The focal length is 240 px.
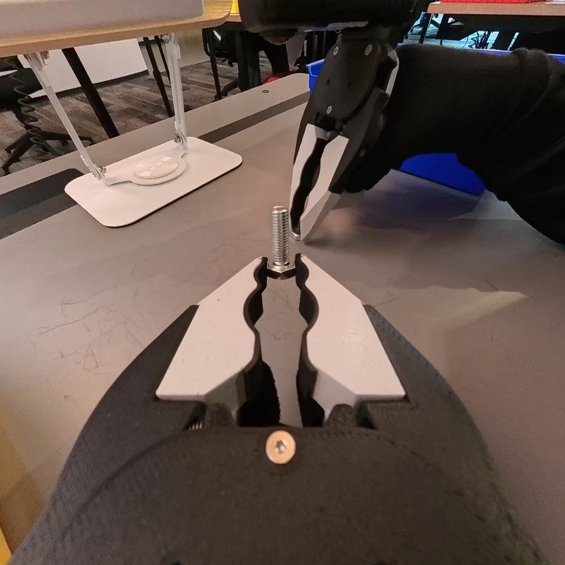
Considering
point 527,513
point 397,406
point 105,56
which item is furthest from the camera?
point 105,56

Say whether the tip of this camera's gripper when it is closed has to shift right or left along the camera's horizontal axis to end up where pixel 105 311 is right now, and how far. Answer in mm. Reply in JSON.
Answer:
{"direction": "left", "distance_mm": 161}

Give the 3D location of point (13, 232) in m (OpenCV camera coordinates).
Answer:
(-0.329, -0.061, 0.290)

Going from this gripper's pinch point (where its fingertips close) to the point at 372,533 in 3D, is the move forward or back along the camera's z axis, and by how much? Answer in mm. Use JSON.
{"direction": "back", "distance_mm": 113}

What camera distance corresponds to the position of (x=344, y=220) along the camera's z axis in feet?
0.929

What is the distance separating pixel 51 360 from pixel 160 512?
0.721 feet

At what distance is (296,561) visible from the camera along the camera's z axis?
0.119ft

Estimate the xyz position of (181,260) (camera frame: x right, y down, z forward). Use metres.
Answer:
(-0.107, -0.023, 0.251)

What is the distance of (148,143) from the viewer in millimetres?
442

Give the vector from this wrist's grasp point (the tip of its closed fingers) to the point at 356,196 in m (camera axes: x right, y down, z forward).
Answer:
(0.090, -0.088, 0.135)

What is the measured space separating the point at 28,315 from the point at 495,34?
2.164 m

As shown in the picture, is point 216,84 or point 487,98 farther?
point 216,84

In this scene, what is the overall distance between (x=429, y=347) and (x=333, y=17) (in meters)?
0.229

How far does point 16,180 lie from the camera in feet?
1.215

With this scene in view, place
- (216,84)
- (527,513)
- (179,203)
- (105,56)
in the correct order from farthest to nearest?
(105,56)
(216,84)
(179,203)
(527,513)

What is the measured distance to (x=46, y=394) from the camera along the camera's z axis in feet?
0.563

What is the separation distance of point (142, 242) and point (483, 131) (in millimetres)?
345

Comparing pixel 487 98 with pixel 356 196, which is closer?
pixel 487 98

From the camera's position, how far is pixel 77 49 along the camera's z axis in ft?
10.182

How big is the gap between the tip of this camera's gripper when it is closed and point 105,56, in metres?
5.154

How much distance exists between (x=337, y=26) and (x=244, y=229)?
182 mm

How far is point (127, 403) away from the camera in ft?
0.199

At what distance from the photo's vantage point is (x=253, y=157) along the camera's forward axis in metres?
0.391

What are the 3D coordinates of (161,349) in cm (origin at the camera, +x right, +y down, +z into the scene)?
(-3.8, 2.1, 7.5)

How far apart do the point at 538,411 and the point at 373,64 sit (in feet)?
0.837

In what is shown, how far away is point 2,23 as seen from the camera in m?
0.178

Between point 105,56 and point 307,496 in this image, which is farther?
point 105,56
